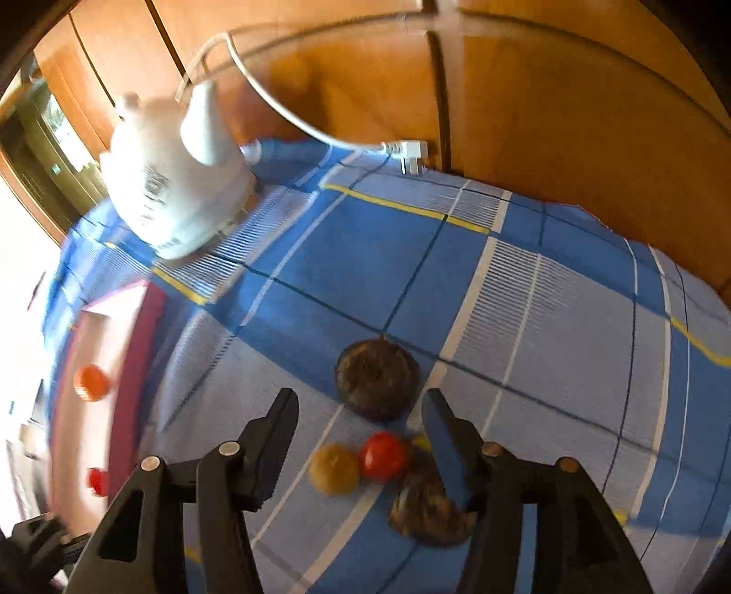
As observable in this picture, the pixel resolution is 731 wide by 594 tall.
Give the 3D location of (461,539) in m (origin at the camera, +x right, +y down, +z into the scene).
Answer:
(0.048, 0.104, 0.095)

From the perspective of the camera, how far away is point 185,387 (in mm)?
168

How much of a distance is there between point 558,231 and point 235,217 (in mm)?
303

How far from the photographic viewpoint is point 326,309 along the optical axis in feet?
0.610

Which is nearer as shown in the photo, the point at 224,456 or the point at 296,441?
the point at 224,456

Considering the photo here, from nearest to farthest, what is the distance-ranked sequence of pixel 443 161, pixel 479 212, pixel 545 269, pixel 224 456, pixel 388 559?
pixel 224 456
pixel 388 559
pixel 545 269
pixel 479 212
pixel 443 161

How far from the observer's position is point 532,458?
0.386 ft

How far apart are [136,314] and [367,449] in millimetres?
223

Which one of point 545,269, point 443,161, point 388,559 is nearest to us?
point 388,559

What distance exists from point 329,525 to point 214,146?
0.957 ft

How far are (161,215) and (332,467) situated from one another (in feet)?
0.824

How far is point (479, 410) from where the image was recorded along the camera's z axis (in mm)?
139

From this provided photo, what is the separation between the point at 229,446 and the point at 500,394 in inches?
5.36

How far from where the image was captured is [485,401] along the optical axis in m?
0.140

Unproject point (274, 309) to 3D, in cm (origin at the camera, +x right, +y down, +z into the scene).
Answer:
(-6.0, -0.7, 19.2)

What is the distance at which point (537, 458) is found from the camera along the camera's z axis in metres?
0.117

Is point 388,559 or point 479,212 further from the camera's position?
point 479,212

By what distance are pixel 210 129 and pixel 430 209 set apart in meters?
0.201

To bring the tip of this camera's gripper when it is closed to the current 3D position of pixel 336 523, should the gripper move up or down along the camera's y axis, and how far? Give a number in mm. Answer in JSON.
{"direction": "down", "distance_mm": 74}

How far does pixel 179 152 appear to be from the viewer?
0.175 meters

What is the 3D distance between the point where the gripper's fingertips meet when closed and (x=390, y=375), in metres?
0.018

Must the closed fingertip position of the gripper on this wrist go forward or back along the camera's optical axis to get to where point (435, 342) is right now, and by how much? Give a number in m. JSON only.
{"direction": "forward", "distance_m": 0.033}

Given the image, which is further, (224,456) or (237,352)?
(237,352)

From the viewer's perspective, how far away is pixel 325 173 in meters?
0.272

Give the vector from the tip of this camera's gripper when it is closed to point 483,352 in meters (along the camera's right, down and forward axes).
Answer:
(0.072, -0.017, 0.025)

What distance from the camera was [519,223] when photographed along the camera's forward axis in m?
0.191

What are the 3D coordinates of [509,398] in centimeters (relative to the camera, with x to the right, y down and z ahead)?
(8.4, 4.4, 13.8)
